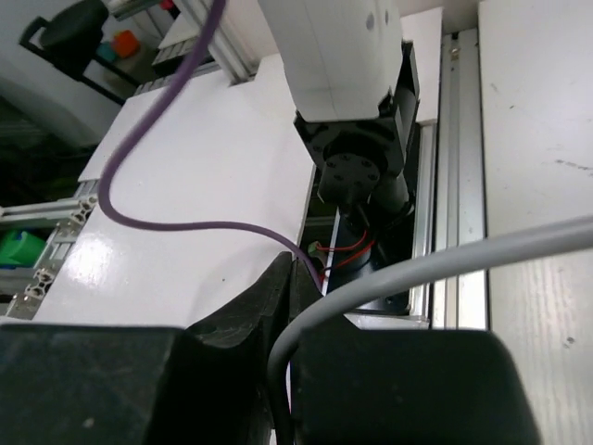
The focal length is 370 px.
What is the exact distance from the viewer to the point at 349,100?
0.653 feet

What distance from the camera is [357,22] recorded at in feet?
0.542

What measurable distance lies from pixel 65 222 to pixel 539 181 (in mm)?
626

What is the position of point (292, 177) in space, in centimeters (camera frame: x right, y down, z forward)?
(-1.4, -4.8, 41.3)

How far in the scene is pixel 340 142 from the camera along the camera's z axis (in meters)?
0.223

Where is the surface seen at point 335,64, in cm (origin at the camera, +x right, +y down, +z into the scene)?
(1.6, -7.9, 18.3)

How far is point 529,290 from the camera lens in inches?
10.08

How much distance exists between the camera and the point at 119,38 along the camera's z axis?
2148 millimetres

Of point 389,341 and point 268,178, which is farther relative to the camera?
point 268,178

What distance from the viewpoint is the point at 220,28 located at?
51.8 cm

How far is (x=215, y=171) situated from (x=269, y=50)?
225 millimetres

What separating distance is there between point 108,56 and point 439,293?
2532 mm

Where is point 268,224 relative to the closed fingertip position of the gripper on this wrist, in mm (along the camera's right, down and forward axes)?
(-33, -14, 243)

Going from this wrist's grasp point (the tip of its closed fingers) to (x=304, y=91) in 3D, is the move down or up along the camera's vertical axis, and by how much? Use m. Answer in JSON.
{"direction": "up", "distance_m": 0.091}

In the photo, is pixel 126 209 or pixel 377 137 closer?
pixel 377 137

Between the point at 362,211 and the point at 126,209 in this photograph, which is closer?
the point at 362,211

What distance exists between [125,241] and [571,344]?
0.489 metres

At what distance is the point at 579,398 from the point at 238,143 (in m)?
0.429

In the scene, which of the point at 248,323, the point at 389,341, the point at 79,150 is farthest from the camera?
the point at 79,150

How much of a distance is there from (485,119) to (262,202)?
24.4 centimetres

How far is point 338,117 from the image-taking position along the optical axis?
21.0 cm

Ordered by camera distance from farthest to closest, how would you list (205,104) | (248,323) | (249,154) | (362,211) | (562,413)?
(205,104)
(249,154)
(362,211)
(562,413)
(248,323)

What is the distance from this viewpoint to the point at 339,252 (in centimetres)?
33.1

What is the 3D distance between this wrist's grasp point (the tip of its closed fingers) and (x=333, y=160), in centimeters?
10.2

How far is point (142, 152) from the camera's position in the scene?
591 millimetres

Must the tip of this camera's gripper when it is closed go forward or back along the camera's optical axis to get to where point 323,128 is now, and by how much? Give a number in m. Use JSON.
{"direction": "forward", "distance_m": 0.071}

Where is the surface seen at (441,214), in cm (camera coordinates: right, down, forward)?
(12.1, -0.5, 32.0)
